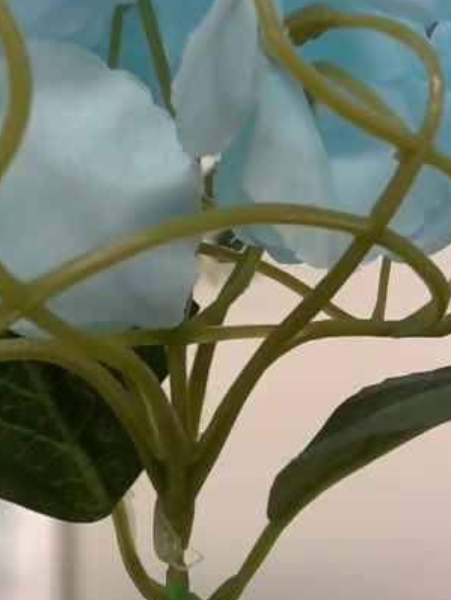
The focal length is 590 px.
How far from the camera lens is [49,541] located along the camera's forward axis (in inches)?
14.52

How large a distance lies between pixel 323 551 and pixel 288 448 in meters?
0.075

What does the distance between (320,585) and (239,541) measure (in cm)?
6.4

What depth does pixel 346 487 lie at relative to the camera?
0.427 meters

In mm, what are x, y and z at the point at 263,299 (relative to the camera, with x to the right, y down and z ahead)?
(28, 0, 462)

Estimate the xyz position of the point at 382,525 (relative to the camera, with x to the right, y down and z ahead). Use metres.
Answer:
(0.113, 0.163, 0.422)

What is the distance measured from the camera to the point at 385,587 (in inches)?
16.10

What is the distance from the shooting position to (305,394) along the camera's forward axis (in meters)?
0.444

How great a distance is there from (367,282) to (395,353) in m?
0.060

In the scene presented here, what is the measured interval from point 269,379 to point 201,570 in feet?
0.474

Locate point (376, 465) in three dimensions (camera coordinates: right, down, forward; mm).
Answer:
(110, 122, 435)

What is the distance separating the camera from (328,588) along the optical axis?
402 mm

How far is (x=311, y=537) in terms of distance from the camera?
16.18 inches

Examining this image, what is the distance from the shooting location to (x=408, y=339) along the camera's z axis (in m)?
0.471

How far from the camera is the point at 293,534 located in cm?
41.0

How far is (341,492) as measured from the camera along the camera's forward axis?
1.395ft
